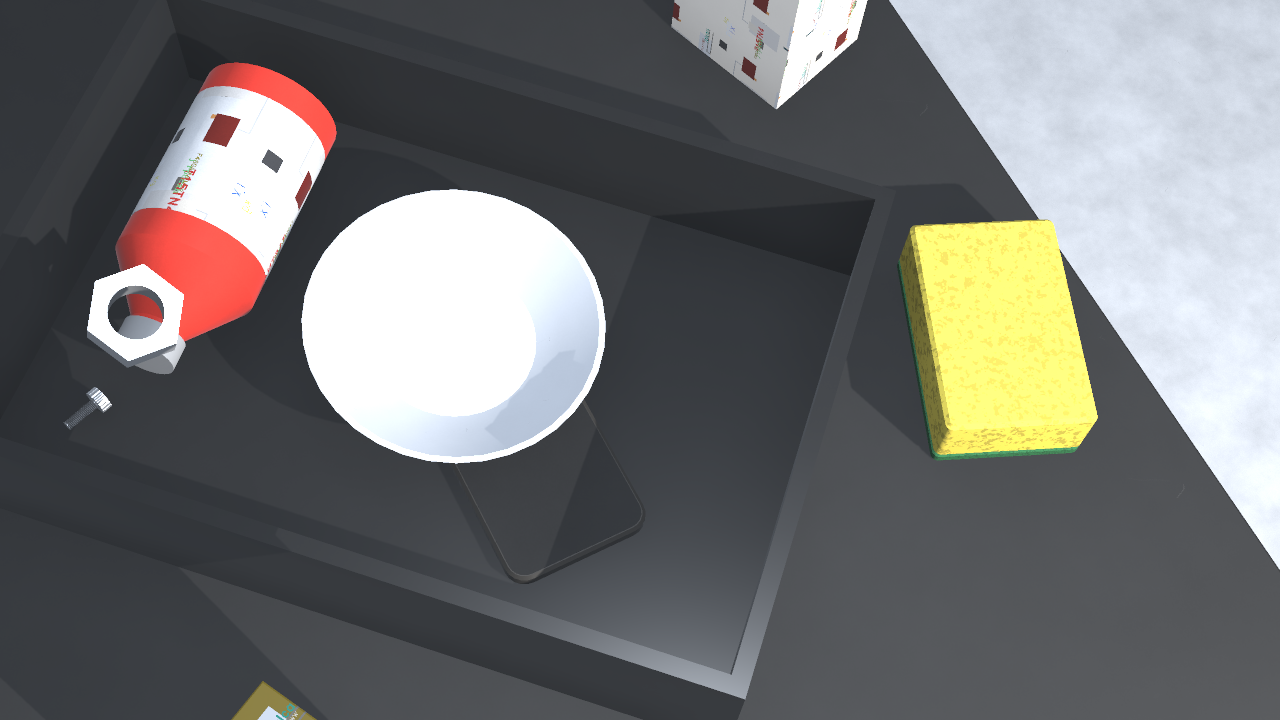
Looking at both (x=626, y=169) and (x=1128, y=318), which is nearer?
(x=626, y=169)

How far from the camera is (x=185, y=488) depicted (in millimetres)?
801

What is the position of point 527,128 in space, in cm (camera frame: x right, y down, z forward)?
(-5.6, -11.5, 85.0)

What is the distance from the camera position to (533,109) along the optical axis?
2.737ft

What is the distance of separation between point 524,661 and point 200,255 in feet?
0.779

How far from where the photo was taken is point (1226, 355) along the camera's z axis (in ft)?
5.922

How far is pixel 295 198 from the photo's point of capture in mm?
830

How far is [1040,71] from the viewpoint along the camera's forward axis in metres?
1.964

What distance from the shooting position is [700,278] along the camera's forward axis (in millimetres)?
869

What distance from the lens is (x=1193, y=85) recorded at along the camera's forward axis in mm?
1967

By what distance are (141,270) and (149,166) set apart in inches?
5.31

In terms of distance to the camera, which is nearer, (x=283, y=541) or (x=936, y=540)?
(x=283, y=541)

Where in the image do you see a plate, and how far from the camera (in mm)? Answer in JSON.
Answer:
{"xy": [453, 326], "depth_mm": 829}

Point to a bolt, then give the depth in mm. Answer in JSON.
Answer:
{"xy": [88, 408], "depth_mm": 809}

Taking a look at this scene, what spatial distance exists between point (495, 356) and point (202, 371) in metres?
0.142

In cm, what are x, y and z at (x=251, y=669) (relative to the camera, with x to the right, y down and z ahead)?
(-17.4, 13.8, 76.6)

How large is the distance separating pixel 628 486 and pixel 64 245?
0.966ft

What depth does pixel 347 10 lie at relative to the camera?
938mm

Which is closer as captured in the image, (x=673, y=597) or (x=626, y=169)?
(x=673, y=597)
